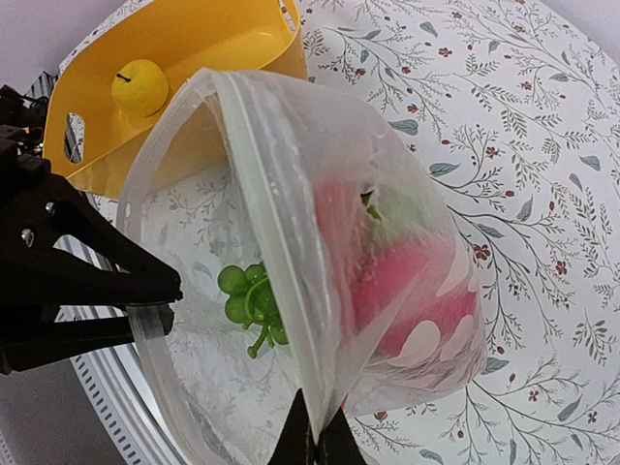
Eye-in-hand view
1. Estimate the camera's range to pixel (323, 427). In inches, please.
2.7 inches
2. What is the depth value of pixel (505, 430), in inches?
9.3 inches
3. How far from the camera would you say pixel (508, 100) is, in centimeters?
30.9 centimeters
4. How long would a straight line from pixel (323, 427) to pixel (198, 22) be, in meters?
0.444 meters
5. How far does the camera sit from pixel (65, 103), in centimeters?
31.9 centimeters
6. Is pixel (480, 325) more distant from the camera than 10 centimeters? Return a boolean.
true
